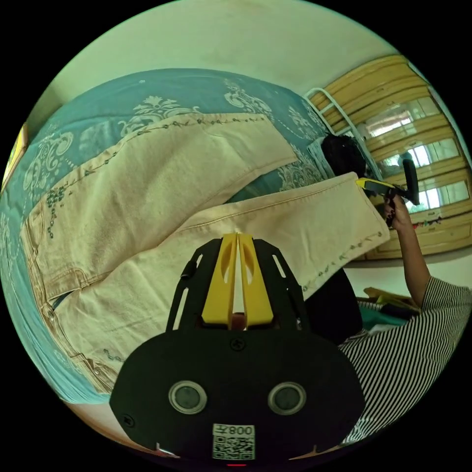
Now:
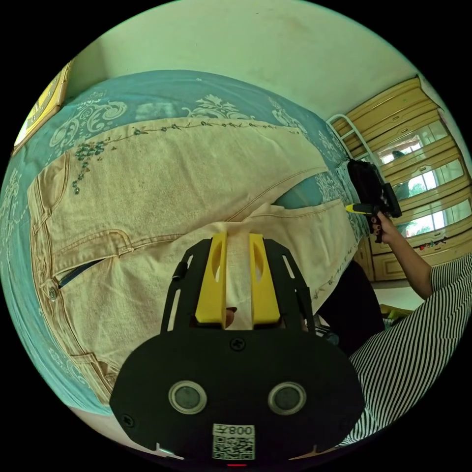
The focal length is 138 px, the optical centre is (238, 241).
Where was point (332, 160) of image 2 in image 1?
[303, 137]
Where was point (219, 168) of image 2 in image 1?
[144, 192]
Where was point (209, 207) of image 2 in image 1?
[137, 236]
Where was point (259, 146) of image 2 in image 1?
[196, 147]
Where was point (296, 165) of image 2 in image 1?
[245, 156]
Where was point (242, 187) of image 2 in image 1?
[169, 204]
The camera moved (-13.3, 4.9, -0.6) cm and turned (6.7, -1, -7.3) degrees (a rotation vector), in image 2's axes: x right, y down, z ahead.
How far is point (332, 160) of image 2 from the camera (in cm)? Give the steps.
Same point in image 1: (303, 137)
Lens distortion: too large to triangulate
Depth ≈ 62.1 cm
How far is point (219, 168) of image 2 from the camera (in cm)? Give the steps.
Same point in image 1: (144, 192)
Lens distortion: too large to triangulate
Depth ≈ 24.9 cm
